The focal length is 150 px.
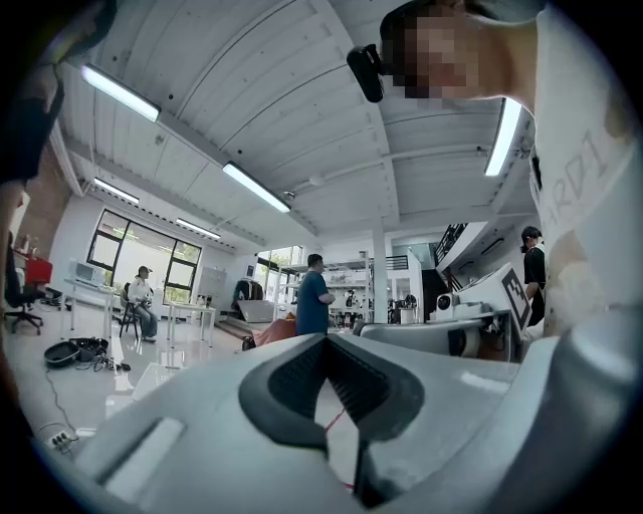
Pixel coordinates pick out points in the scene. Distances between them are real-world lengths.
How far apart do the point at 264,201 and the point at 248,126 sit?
150.0 centimetres

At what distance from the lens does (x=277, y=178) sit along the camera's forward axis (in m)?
2.149

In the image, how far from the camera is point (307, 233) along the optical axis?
380.9 centimetres

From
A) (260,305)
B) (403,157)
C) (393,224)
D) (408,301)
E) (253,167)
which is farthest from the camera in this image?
(260,305)

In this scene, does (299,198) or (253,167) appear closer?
(253,167)

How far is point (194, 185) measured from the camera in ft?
7.056

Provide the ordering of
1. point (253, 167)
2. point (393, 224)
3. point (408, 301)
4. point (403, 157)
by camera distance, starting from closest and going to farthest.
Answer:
point (403, 157) < point (253, 167) < point (393, 224) < point (408, 301)

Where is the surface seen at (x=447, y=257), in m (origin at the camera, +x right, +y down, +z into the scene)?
(4.930, -0.037, 5.024)

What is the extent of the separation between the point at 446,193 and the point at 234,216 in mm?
4371

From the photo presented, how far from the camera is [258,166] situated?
1.902 m

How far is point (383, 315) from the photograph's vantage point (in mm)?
2474

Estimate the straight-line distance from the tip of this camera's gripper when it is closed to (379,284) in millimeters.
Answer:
2795

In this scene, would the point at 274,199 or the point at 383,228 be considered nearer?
the point at 274,199

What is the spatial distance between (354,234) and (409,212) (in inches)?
49.94

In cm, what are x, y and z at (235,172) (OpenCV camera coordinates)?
(-107.9, -106.6, 156.5)

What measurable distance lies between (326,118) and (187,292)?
6.028 metres

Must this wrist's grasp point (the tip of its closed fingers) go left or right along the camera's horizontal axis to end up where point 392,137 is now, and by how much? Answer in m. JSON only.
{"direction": "right", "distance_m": 0.780}

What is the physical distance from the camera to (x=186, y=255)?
4090 mm

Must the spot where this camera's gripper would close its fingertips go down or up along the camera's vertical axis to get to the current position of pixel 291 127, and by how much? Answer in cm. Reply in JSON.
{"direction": "up", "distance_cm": 152.7}

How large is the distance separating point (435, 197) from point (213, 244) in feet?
21.160

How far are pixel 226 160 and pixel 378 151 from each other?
2015 millimetres

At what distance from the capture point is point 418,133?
1.236 meters

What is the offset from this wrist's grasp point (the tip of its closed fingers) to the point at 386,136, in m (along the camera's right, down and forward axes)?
(0.646, -1.328, 1.141)

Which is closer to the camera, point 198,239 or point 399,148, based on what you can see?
point 399,148

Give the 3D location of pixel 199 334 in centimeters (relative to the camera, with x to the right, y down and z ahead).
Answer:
(-293.1, 181.5, 276.8)

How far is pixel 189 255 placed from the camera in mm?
4185

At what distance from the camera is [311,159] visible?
1805 mm
